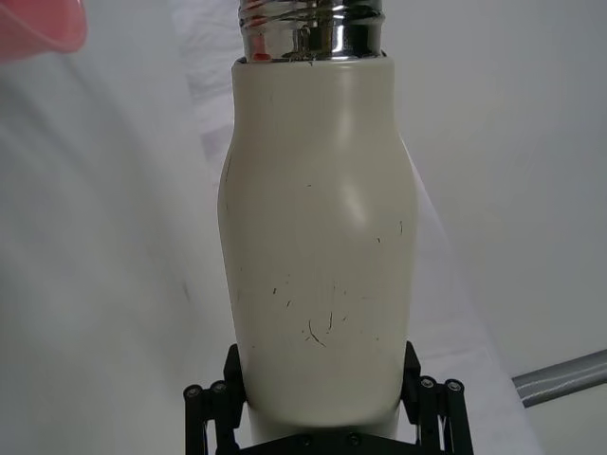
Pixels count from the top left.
The scene depth at the point at x=213, y=373 is 13.7 inches.
Measured from the camera, the point at x=430, y=45 is 25.1 inches away.
The distance between the lens and the point at x=207, y=102 is 26.5 inches.
The camera is separated from the point at x=560, y=136 by 25.0 inches.
In this image, the depth of the point at x=454, y=114 is roughly 25.4 inches.
